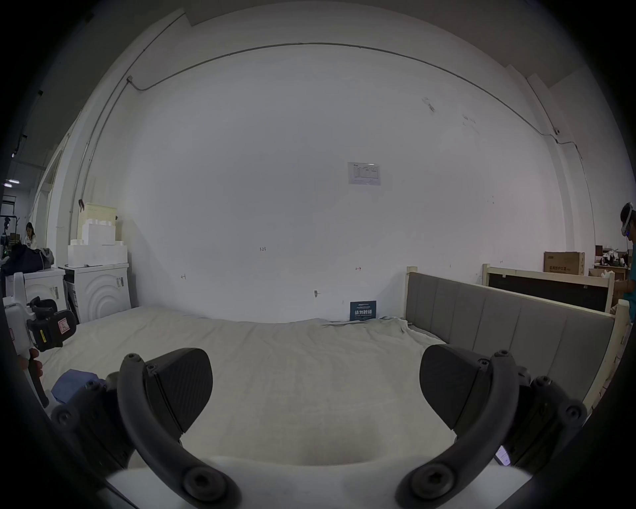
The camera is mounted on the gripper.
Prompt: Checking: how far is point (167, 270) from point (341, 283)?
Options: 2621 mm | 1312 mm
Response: 1312 mm

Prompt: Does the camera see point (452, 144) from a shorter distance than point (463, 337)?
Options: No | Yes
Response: No

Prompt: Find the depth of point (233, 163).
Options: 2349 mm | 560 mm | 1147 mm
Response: 1147 mm

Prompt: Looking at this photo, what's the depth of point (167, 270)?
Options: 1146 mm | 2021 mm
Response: 1146 mm

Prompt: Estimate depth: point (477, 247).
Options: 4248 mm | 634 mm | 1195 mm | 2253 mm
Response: 1195 mm

